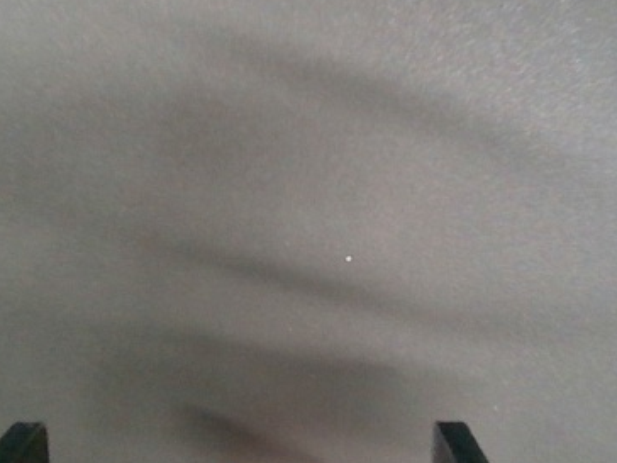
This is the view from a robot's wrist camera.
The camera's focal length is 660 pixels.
Work out how far the spot at (555,290) is from the camera's viewpoint. Report lengths in meters.
I'd estimate 0.18 m.
Work out how far the spot at (44,187) is from the camera's viewpoint. Report lengths in meters.
I'd estimate 0.18 m.
Work out how far the spot at (533,177) is from the camera's viewpoint. Report lengths in meters.
I'd estimate 0.17 m.
